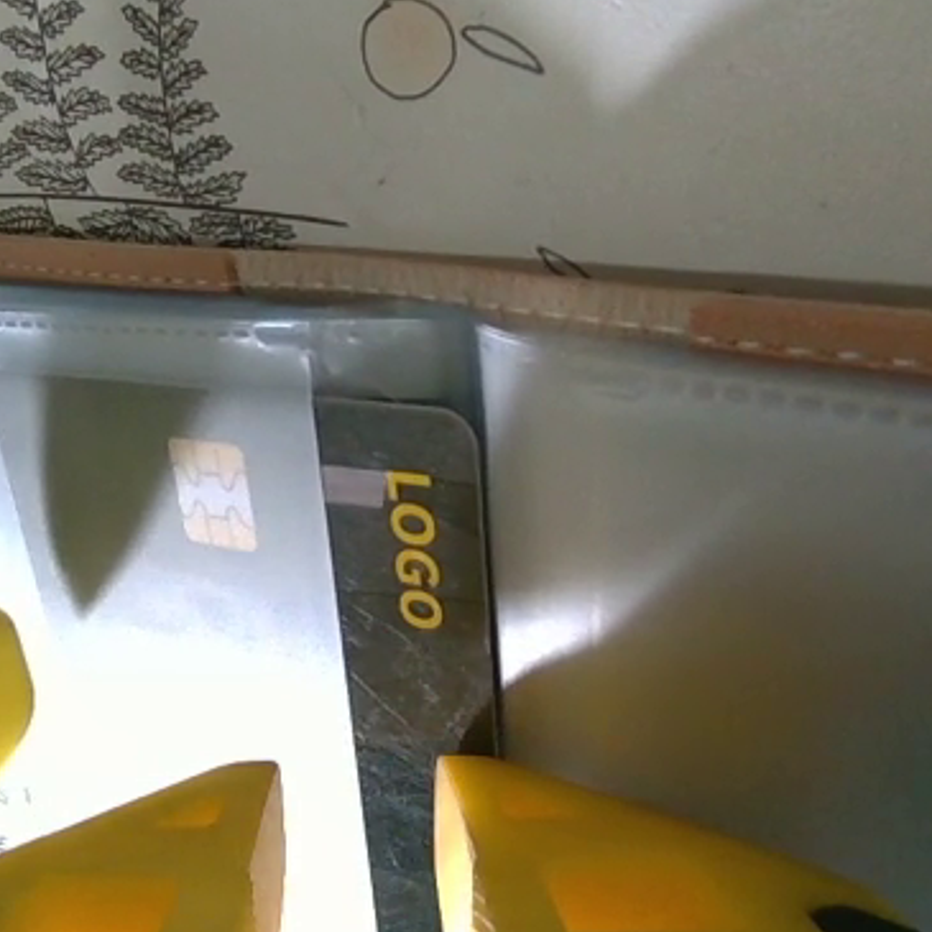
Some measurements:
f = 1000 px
horizontal and vertical end effector correction for the dark grey credit card at <402, 466>	Right 0.3 cm, up 3.4 cm.
distance from camera to the dark grey credit card at <402, 466>	8.2 cm.
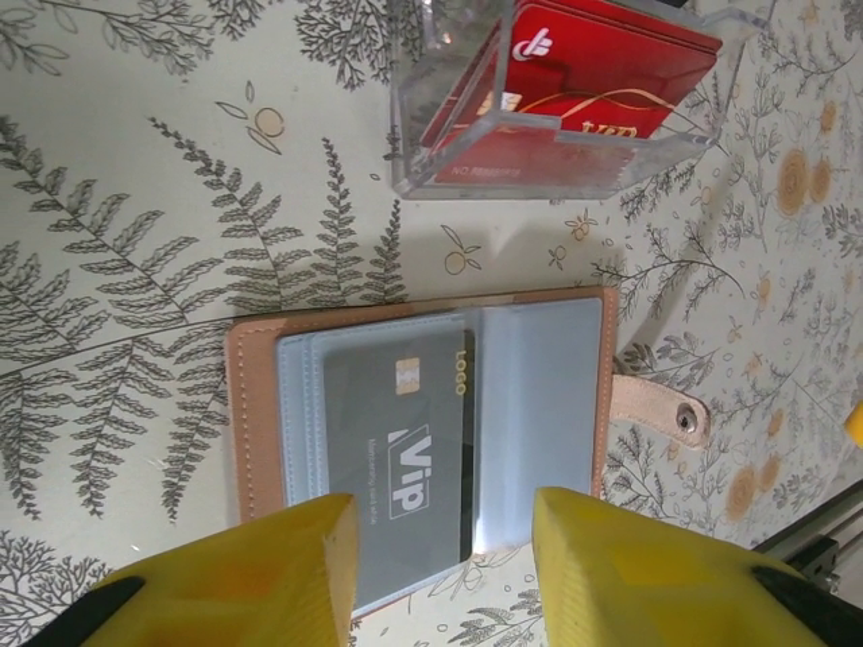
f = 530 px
distance from camera to the dark grey credit card at <399, 396>	16.3 cm.
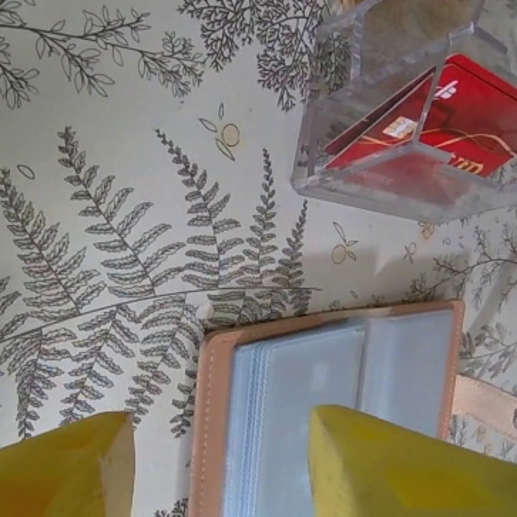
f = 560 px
distance from camera to the card holder at <379, 361>	23.2 cm.
